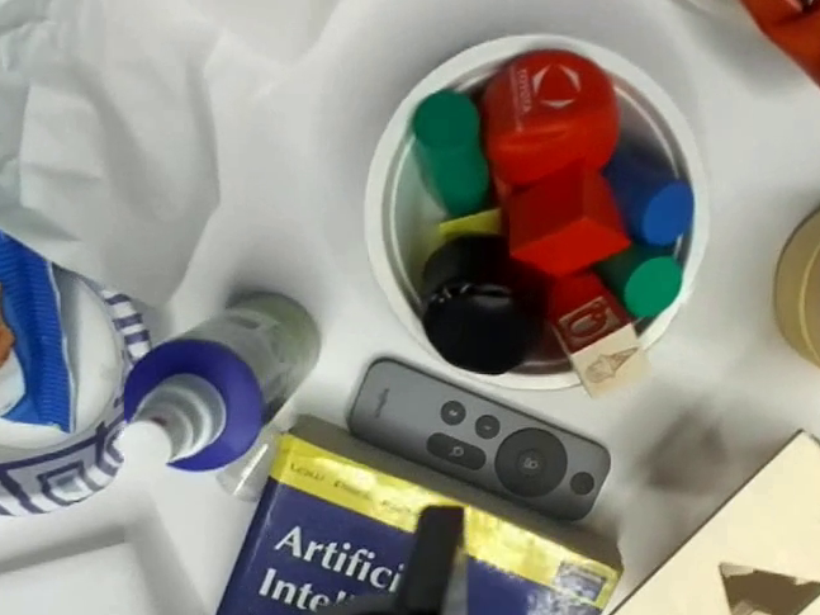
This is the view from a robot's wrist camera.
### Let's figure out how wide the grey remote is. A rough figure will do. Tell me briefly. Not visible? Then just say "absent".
About 5 centimetres, judging by the image.

